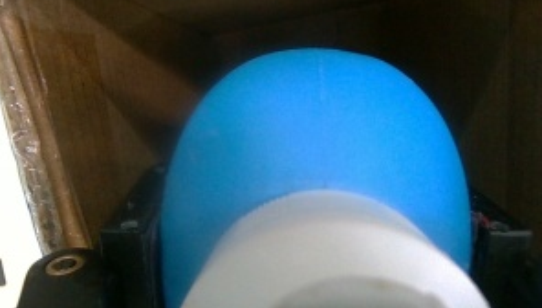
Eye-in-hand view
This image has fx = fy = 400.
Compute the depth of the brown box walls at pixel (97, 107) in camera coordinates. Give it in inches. about 3.6 inches
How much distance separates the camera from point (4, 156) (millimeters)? about 263 millimeters
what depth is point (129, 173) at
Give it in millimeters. about 89 millimeters
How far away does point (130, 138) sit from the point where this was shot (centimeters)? about 9.5 centimeters
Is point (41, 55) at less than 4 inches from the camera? yep
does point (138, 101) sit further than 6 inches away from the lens nope
